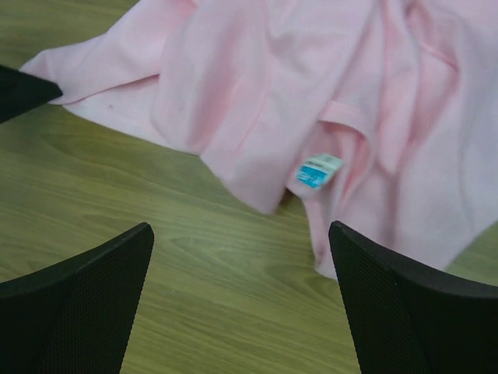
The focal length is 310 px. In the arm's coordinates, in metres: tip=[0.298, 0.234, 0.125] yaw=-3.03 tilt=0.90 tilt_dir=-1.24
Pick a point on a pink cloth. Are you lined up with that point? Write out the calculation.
Pink cloth: at (254, 86)
Where the gripper would land, going straight down: (277, 211)
Error right in the picture ≈ -0.012 m
Error up in the picture ≈ 0.097 m
Picture right, in the arm's axes = (cos(yaw), sin(yaw)) = (cos(-3.03), sin(-3.03)) = (-0.994, -0.111)
Picture up, in the arm's axes = (-sin(yaw), cos(yaw)) = (0.111, -0.994)
Move = error right × picture right + error up × picture up = -0.012 × (-0.994, -0.111) + 0.097 × (0.111, -0.994) = (0.023, -0.095) m
Goal = tip + move = (0.298, 0.234) + (0.023, -0.095) = (0.321, 0.139) m
Distance to move = √(0.023² + (-0.095)²) = 0.098 m
Lined up (within 0.02 m)? 0.098 ≥ 0.02, so no
